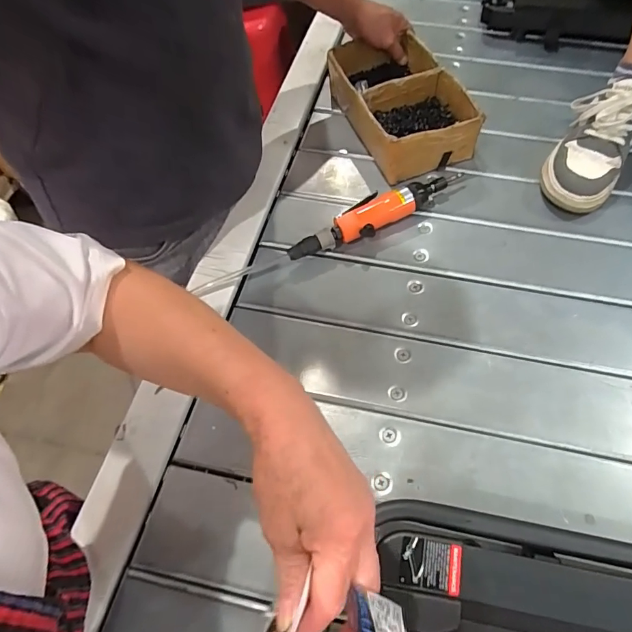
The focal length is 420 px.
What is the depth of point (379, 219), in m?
0.584
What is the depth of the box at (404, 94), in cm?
68.7
